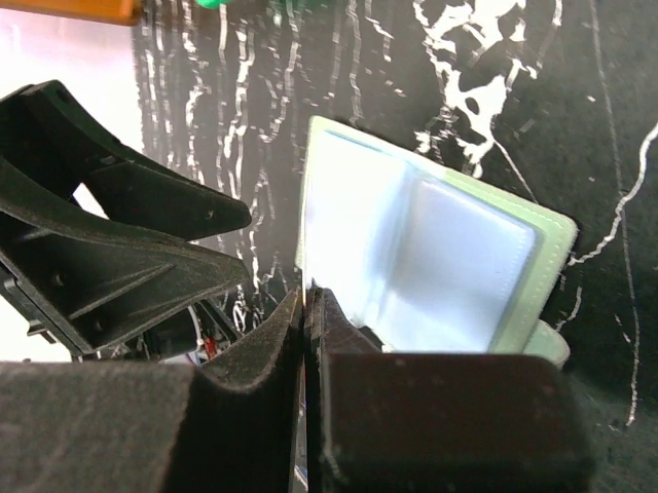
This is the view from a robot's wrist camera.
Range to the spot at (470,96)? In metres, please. I'd estimate 0.162 m.
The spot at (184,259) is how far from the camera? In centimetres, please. 18.3 cm, roughly.
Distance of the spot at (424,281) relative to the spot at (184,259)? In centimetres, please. The distance is about 11.1 cm.
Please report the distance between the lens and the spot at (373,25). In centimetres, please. I'd say 19.8 cm.
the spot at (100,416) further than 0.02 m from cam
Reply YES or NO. YES
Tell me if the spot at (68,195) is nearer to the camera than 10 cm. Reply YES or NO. NO
